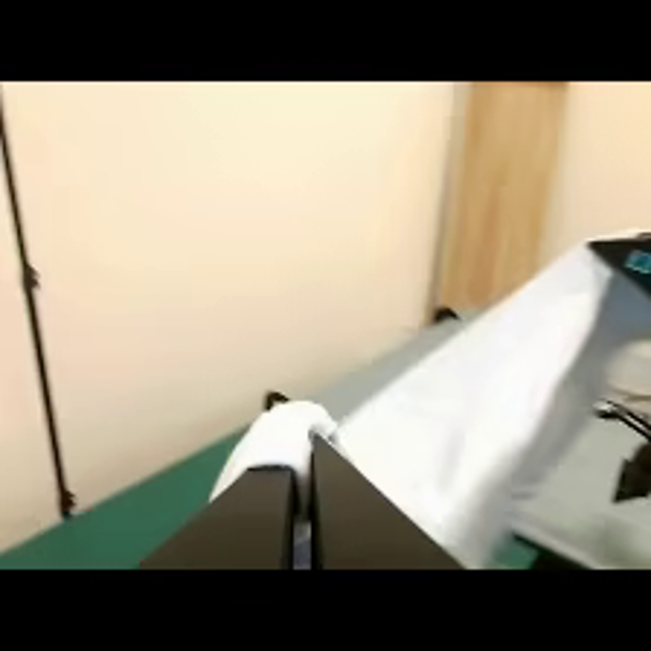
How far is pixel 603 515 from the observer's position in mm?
1206

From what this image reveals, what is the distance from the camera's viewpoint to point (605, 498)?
1256 millimetres

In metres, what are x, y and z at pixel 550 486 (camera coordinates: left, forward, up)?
(-0.453, 1.280, -0.275)

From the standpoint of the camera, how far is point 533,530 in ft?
3.823

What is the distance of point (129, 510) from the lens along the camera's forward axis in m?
1.163

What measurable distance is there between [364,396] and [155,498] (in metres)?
0.569

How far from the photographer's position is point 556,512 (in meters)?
1.211

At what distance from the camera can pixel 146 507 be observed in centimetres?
117.4

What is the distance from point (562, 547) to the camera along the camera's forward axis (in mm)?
1126

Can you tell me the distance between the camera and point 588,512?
47.80 inches

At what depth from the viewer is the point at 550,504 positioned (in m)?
1.233

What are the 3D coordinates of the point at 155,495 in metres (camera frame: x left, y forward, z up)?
(0.255, 1.203, -0.274)

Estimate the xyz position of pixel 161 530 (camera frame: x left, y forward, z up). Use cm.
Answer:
(22.9, 112.5, -31.2)
